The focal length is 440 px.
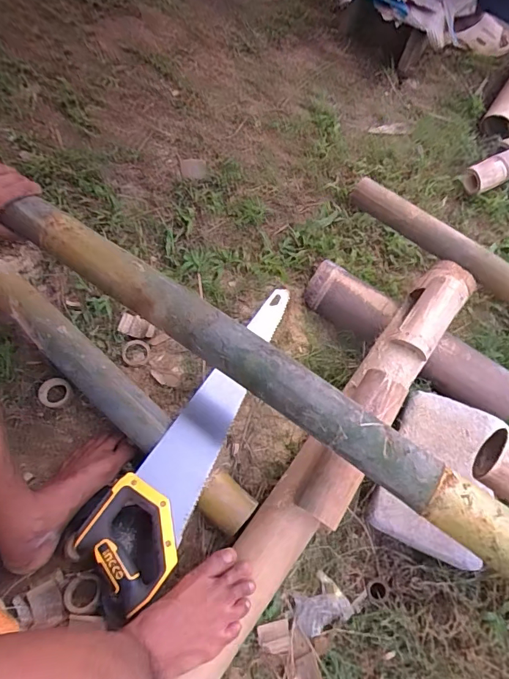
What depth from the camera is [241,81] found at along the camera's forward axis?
4.098 feet

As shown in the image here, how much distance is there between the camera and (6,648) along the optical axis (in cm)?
21.6

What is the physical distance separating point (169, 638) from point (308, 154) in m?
1.049

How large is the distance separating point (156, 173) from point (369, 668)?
1061 mm

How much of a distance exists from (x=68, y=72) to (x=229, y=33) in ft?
1.643

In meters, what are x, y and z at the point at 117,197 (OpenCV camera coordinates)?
(-0.314, -0.325, 1.002)

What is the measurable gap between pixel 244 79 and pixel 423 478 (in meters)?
1.187

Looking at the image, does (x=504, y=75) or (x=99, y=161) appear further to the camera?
(x=504, y=75)

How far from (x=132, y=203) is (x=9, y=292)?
13.97 inches

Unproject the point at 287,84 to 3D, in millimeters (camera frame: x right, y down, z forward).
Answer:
(94, -730, 1254)

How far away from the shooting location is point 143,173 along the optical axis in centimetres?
105.0

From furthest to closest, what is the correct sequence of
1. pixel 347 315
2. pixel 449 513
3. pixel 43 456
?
1. pixel 347 315
2. pixel 43 456
3. pixel 449 513

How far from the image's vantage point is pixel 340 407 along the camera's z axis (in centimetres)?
52.7

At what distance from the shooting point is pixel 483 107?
129.1cm

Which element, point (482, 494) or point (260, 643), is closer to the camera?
point (482, 494)

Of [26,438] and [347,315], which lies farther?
[347,315]

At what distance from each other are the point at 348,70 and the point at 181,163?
662mm

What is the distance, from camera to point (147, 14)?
1.350m

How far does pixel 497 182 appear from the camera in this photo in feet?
3.588

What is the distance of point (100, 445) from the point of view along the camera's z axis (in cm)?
75.3

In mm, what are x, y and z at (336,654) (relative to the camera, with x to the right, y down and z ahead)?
(124, 476, 663)

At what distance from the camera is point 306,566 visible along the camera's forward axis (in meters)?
0.712

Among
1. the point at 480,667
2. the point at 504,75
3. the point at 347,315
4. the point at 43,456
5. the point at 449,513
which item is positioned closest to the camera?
the point at 449,513
